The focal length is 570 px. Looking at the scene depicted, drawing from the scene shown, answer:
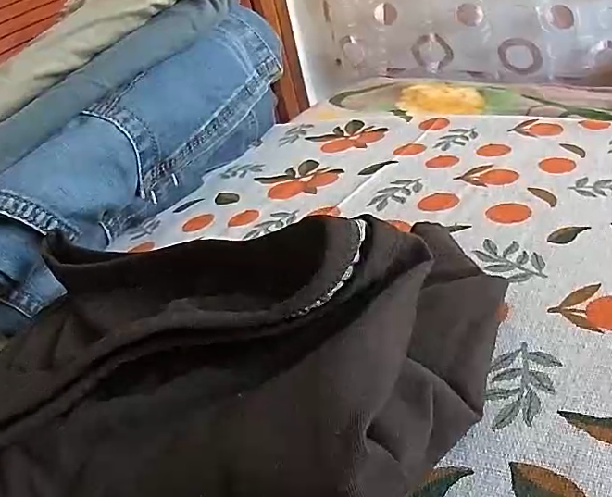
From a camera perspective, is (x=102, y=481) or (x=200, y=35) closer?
(x=102, y=481)

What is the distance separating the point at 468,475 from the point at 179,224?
253 millimetres

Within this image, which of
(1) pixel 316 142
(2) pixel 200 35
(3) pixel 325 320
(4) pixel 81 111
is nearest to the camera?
(3) pixel 325 320

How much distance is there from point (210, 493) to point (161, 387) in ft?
0.133

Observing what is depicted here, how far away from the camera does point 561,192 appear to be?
26.7 cm

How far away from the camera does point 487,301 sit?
177 mm

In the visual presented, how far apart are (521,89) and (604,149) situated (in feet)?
3.230

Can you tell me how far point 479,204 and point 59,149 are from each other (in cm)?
21.1

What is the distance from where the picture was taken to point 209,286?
19.6 centimetres

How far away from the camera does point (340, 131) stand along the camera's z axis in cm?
42.3

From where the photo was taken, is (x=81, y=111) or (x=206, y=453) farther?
(x=81, y=111)

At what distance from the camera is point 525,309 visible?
0.197 m

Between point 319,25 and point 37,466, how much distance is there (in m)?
2.152

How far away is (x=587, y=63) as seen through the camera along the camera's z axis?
167.7 centimetres

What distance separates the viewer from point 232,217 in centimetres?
33.7

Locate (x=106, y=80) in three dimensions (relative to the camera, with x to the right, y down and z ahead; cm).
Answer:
(-11.3, -9.8, 30.6)

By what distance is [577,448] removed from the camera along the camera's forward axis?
0.456 feet

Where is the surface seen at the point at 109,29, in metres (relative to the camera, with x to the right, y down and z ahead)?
(-0.120, -0.134, 0.317)

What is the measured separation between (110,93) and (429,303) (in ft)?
0.748

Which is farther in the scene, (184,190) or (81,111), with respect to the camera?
(184,190)

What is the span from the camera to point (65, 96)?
29.2cm

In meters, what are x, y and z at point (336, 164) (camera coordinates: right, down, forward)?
(0.018, -0.053, 0.366)

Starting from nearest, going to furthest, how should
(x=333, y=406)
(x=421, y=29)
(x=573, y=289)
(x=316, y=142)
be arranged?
(x=333, y=406)
(x=573, y=289)
(x=316, y=142)
(x=421, y=29)
